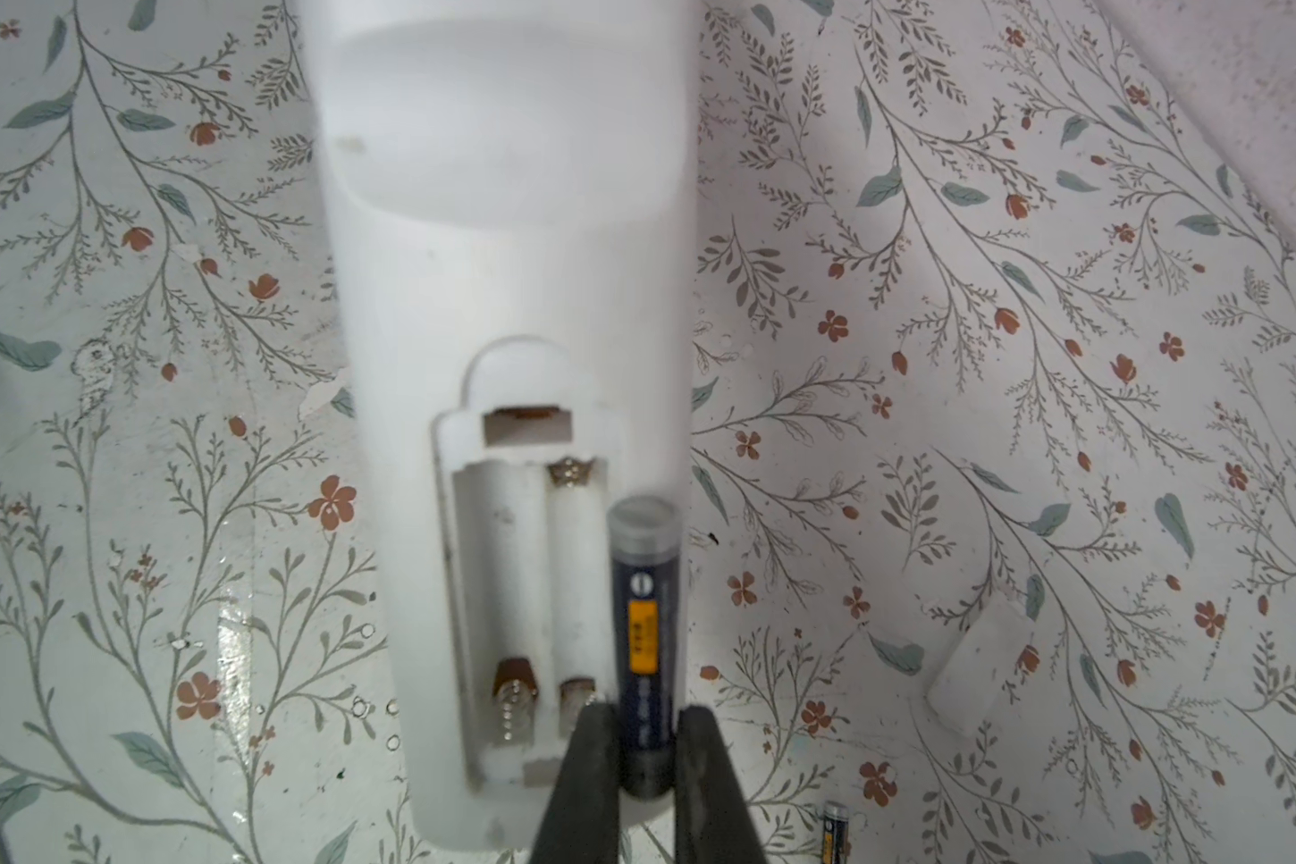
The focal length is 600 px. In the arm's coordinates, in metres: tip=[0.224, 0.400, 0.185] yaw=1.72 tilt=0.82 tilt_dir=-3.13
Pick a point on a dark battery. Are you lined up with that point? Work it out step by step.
Dark battery: pixel (643, 601)
Spot straight below the gripper: (642, 741)
Gap right in the image ≈ -0.002 m
Gap up in the image ≈ 0.019 m
Image right, in the arm's axes = (cos(yaw), sin(yaw)) = (cos(1.72), sin(1.72)) = (-0.149, 0.989)
Image up, in the arm's axes = (-sin(yaw), cos(yaw)) = (-0.989, -0.149)
Move = gap right × image right + gap up × image up = -0.002 × (-0.149, 0.989) + 0.019 × (-0.989, -0.149) = (-0.018, -0.005) m
New position = tip + move = (0.224, 0.400) + (-0.018, -0.005) = (0.206, 0.395) m
Length of the move = √((-0.018)² + (-0.005)²) = 0.019 m
Lined up (within 0.02 m)? 0.019 < 0.02, so yes
